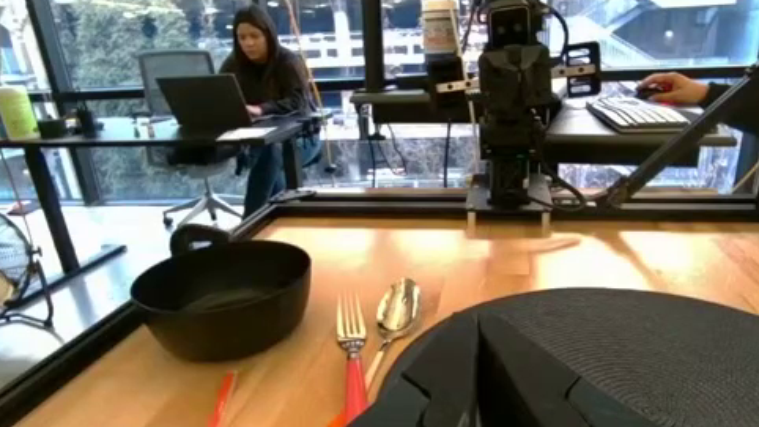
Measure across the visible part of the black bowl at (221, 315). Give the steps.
Physical size: about 13.9 cm
Edge pixels: (147, 321), (309, 281)
Size in the image = sqrt((309 - 147)^2 + (321 - 281)^2) = 167 px
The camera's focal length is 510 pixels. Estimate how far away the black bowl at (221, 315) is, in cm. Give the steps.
Distance from the camera = focal length * physical size / size in the image = 510 * 13.9 / 167 = 42.4 cm
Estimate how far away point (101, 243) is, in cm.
320.5
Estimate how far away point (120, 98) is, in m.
3.452
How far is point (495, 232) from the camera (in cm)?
72.4
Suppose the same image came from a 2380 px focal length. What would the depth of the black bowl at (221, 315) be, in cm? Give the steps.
Distance from the camera = focal length * physical size / size in the image = 2380 * 13.9 / 167 = 198.1 cm
